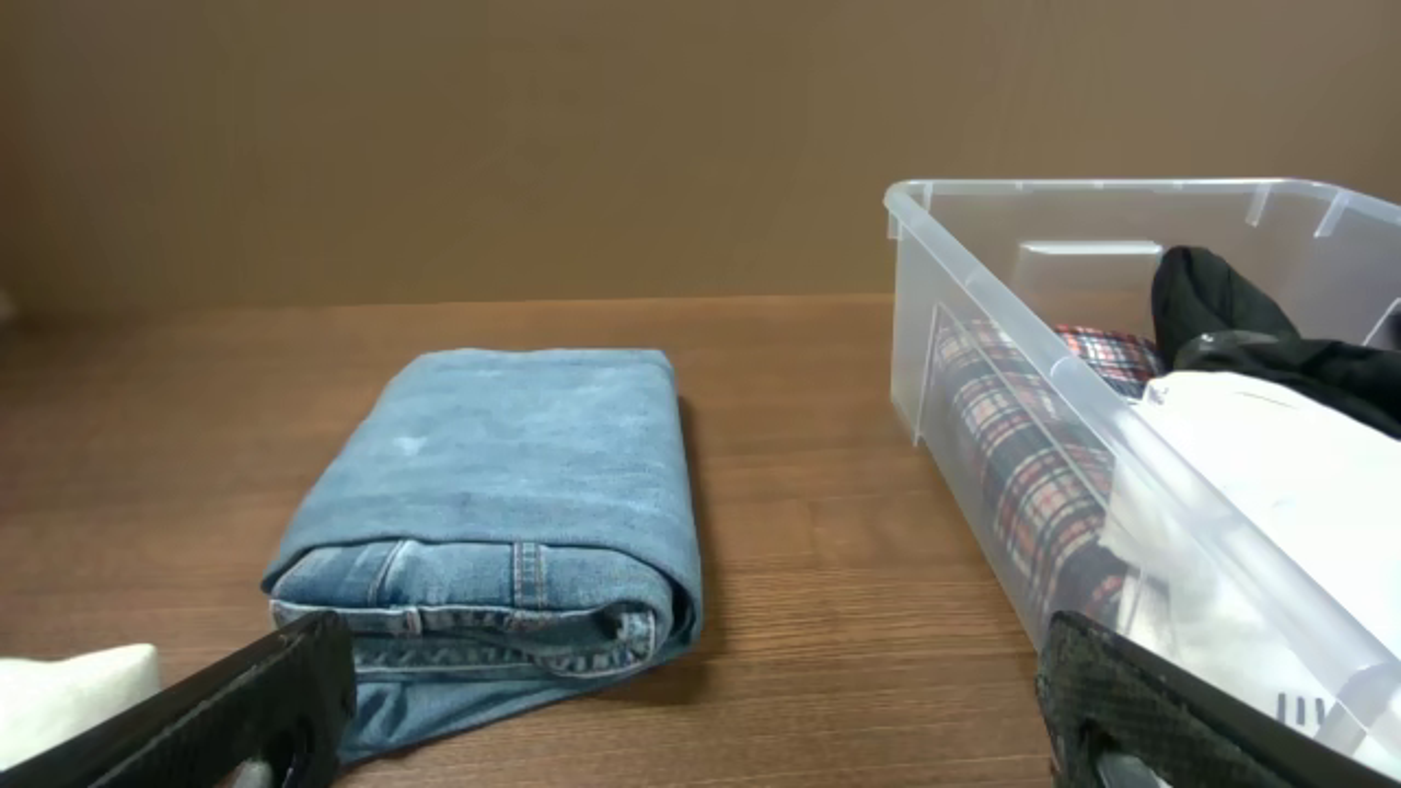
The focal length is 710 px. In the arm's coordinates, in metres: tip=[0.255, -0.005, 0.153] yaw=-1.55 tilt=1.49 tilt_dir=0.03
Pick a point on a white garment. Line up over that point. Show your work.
White garment: pixel (66, 697)
Where the gripper would land: below the picture
Error right in the picture ~ -0.193 m
Error up in the picture ~ 0.071 m
Picture right, in the arm's axes = (cos(yaw), sin(yaw)) = (cos(-1.55), sin(-1.55)) = (0.021, -1.000)
Picture up, in the arm's axes = (-sin(yaw), cos(yaw)) = (1.000, 0.021)
Move = error right * picture right + error up * picture up = -0.193 * (0.021, -1.000) + 0.071 * (1.000, 0.021) = (0.067, 0.194) m
Target = tip + move = (0.255, -0.005) + (0.067, 0.194) = (0.322, 0.189) m
Distance to move = sqrt(0.067**2 + 0.194**2) = 0.205 m
Lined up already (within 0.02 m)? 0.205 >= 0.02, so no
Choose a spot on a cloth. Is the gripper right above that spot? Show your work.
Cloth: pixel (489, 537)
Where the gripper would land: below the picture
Error right in the picture ~ -0.085 m
Error up in the picture ~ 0.148 m
Picture right, in the arm's axes = (cos(yaw), sin(yaw)) = (cos(-1.55), sin(-1.55)) = (0.021, -1.000)
Picture up, in the arm's axes = (-sin(yaw), cos(yaw)) = (1.000, 0.021)
Move = error right * picture right + error up * picture up = -0.085 * (0.021, -1.000) + 0.148 * (1.000, 0.021) = (0.146, 0.088) m
Target = tip + move = (0.255, -0.005) + (0.146, 0.088) = (0.401, 0.083) m
Distance to move = sqrt(0.146**2 + 0.088**2) = 0.170 m
Lined up (within 0.02 m)? 0.170 >= 0.02, so no
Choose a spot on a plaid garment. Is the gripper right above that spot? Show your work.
Plaid garment: pixel (1038, 458)
Where the gripper would land: below the picture
Error right in the picture ~ 0.127 m
Error up in the picture ~ 0.156 m
Picture right, in the arm's axes = (cos(yaw), sin(yaw)) = (cos(-1.55), sin(-1.55)) = (0.021, -1.000)
Picture up, in the arm's axes = (-sin(yaw), cos(yaw)) = (1.000, 0.021)
Move = error right * picture right + error up * picture up = 0.127 * (0.021, -1.000) + 0.156 * (1.000, 0.021) = (0.159, -0.124) m
Target = tip + move = (0.255, -0.005) + (0.159, -0.124) = (0.414, -0.129) m
Distance to move = sqrt(0.159**2 + (-0.124)**2) = 0.202 m
Lined up (within 0.02 m)? 0.202 >= 0.02, so no
